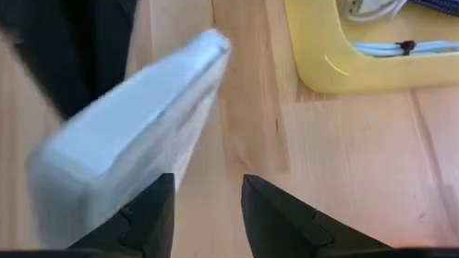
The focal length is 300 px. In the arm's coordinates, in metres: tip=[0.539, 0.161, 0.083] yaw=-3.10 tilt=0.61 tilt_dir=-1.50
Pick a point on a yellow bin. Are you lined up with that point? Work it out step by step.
Yellow bin: at (325, 47)
Where the gripper would land if lowered straight down: (206, 202)
Error right in the image ~ 0.065 m
Error up in the image ~ 0.081 m
Image right, in the arm's axes = (cos(yaw), sin(yaw)) = (cos(-3.10), sin(-3.10)) = (-0.999, -0.042)
Image up, in the arm's axes = (-sin(yaw), cos(yaw)) = (0.042, -0.999)
Move = error right * image right + error up * image up = 0.065 * (-0.999, -0.042) + 0.081 * (0.042, -0.999) = (-0.062, -0.084) m
New position = tip + move = (0.539, 0.161) + (-0.062, -0.084) = (0.477, 0.077) m
Length of the move = sqrt((-0.062)**2 + (-0.084)**2) = 0.104 m
Lined up (within 0.02 m)? 0.104 >= 0.02, so no
